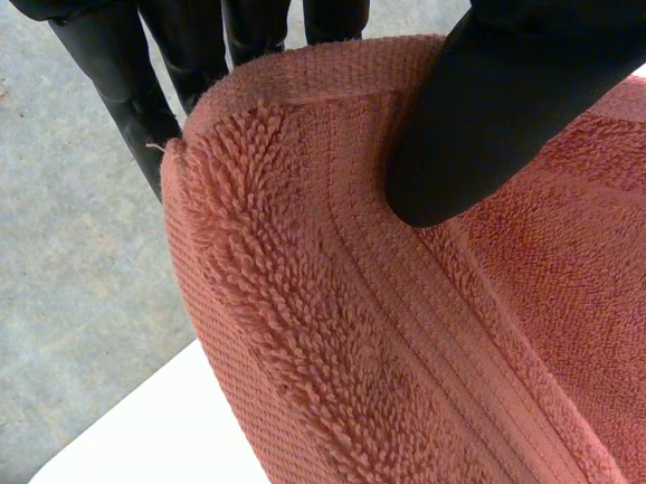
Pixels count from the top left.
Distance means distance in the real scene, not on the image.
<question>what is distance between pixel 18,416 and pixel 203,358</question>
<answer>Pixel 18,416 and pixel 203,358 are 254 mm apart.</answer>
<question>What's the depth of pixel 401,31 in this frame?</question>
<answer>Pixel 401,31 is at a depth of 744 mm.</answer>
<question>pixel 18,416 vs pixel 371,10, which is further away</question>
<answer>Of the two, pixel 18,416 and pixel 371,10, the farther is pixel 371,10.</answer>
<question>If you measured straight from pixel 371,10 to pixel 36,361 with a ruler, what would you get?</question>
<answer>In the real scene, pixel 371,10 and pixel 36,361 are separated by 722 mm, point to point.</answer>
